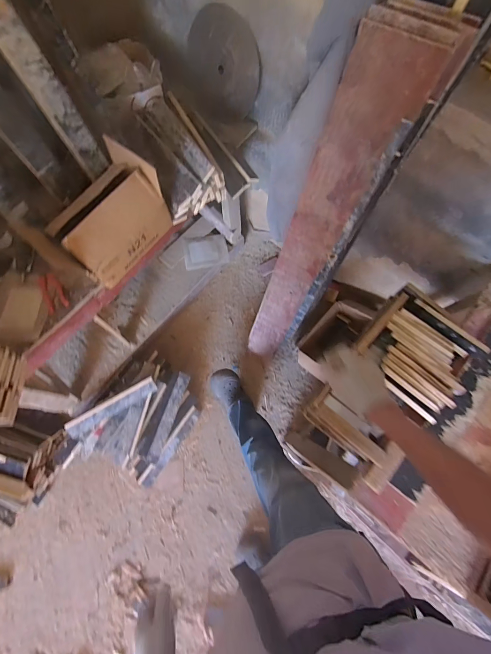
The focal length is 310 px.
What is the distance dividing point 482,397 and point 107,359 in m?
1.331

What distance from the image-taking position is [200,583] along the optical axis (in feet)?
4.018

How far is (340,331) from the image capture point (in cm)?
149.8

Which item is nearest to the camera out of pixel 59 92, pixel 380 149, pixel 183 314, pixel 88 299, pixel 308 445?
pixel 380 149

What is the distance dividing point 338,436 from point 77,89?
112.3cm

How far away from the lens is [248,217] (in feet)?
5.203

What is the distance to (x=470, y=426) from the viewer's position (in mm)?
796

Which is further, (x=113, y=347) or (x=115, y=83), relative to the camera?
(x=113, y=347)

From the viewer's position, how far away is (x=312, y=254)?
894 millimetres

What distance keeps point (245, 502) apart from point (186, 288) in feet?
3.183

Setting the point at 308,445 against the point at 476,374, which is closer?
the point at 476,374

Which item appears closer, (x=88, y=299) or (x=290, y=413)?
(x=88, y=299)

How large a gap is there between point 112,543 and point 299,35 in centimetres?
180.1

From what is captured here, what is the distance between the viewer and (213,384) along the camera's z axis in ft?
4.350

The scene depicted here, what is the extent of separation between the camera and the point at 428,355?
802 mm

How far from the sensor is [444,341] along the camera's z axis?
806 mm

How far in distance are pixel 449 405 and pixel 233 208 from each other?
3.422 feet

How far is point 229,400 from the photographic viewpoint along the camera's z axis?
1.306 meters

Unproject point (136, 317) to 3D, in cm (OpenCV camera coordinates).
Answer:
(-50.0, -4.2, 141.3)

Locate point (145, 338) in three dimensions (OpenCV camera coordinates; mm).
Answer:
(-451, 51, 1380)

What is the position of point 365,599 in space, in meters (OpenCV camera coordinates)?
(0.148, 0.339, 0.391)

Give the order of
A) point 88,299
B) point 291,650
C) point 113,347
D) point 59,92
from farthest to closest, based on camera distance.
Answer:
point 113,347 > point 88,299 > point 59,92 > point 291,650

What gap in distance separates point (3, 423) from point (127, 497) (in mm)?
736
